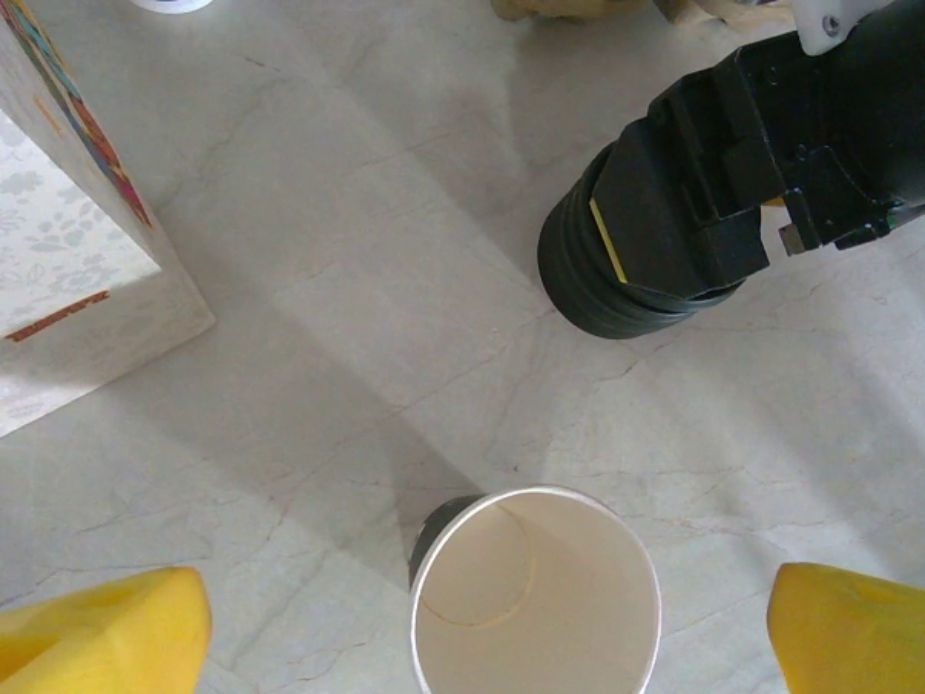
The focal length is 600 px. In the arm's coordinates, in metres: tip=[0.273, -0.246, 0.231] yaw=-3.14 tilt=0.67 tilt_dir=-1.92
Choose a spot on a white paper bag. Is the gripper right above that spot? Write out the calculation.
White paper bag: pixel (62, 261)
Spot straight below the gripper: (370, 512)
Offset right in the picture ≈ -0.096 m
Offset up in the picture ≈ 0.076 m
Picture right, in the arm's axes = (cos(yaw), sin(yaw)) = (cos(-3.14), sin(-3.14)) = (-1.000, -0.002)
Picture up, in the arm's axes = (-sin(yaw), cos(yaw)) = (0.002, -1.000)
Move = offset right × picture right + offset up × picture up = -0.096 × (-1.000, -0.002) + 0.076 × (0.002, -1.000) = (0.096, -0.076) m
New position = tip + move = (0.273, -0.246) + (0.096, -0.076) = (0.369, -0.322) m
Length of the move = √(0.096² + (-0.076)²) = 0.122 m
Lined up (within 0.02 m)? 0.122 ≥ 0.02, so no
